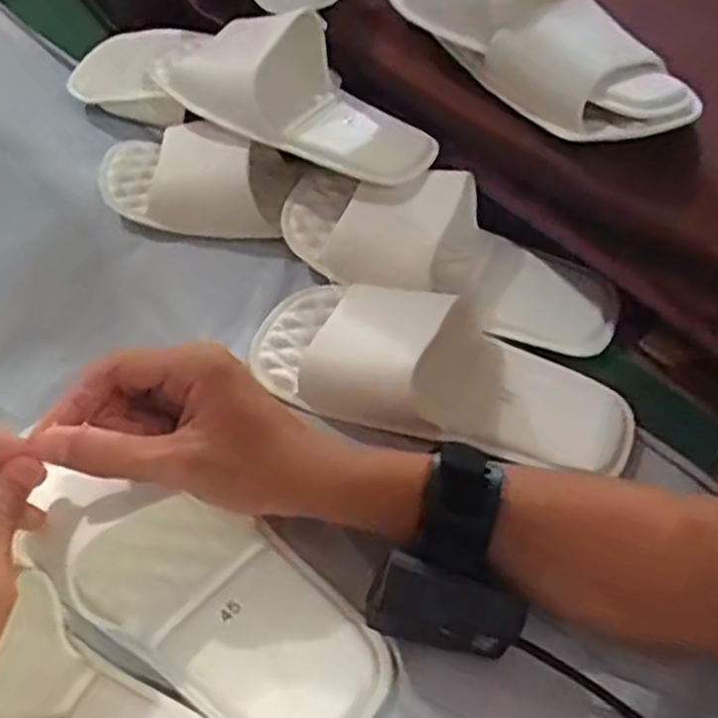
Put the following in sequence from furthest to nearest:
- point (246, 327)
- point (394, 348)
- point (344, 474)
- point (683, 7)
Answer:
point (683, 7)
point (246, 327)
point (394, 348)
point (344, 474)

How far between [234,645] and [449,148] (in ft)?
1.171

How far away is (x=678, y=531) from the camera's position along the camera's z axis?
360mm

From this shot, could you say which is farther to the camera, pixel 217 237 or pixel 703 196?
pixel 217 237

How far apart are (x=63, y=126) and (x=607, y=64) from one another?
0.431 metres

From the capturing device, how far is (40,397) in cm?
47.1

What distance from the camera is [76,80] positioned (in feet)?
2.061

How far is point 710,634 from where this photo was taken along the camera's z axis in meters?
0.358

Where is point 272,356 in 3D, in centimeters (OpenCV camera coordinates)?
(-5.4, -0.2, 48.2)

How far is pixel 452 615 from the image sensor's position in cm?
35.7

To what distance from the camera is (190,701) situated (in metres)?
0.352

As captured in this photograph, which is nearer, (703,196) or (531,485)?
(531,485)

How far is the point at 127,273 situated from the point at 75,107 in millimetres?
208

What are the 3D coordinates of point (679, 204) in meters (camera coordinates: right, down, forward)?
(0.200, -0.096, 0.472)

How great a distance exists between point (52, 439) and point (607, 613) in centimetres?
26.9

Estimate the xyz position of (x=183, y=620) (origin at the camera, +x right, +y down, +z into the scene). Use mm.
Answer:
(-83, 124, 372)

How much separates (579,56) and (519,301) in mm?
160

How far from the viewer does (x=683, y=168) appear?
1.527 feet

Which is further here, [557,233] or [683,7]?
[683,7]

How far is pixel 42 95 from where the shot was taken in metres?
0.656

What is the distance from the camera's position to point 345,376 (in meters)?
0.451

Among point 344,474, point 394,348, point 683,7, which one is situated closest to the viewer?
point 344,474

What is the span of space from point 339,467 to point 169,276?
0.219m
